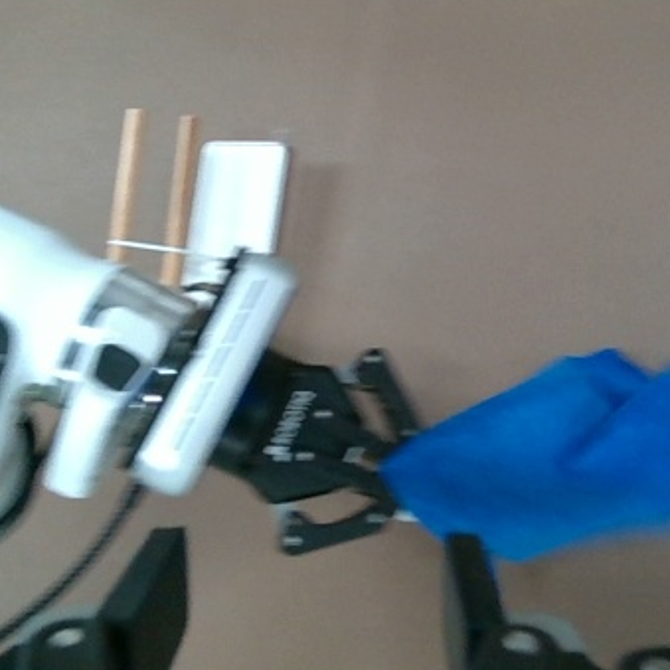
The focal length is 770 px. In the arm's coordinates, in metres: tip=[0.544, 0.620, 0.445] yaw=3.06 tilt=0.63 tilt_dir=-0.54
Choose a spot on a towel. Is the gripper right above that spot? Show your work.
Towel: pixel (582, 455)
Where the gripper would land: (644, 466)
Offset right in the image ≈ -0.029 m
Offset up in the image ≈ 0.006 m
Image right, in the arm's axes = (cos(yaw), sin(yaw)) = (cos(3.06), sin(3.06)) = (-0.997, 0.082)
Image up, in the arm's axes = (-sin(yaw), cos(yaw)) = (-0.082, -0.997)
Move = offset right × image right + offset up × image up = -0.029 × (-0.997, 0.082) + 0.006 × (-0.082, -0.997) = (0.028, -0.008) m
New position = tip + move = (0.544, 0.620) + (0.028, -0.008) = (0.572, 0.612) m
Length of the move = √(0.028² + (-0.008)²) = 0.029 m
Lined up (within 0.02 m)? 0.029 ≥ 0.02, so no
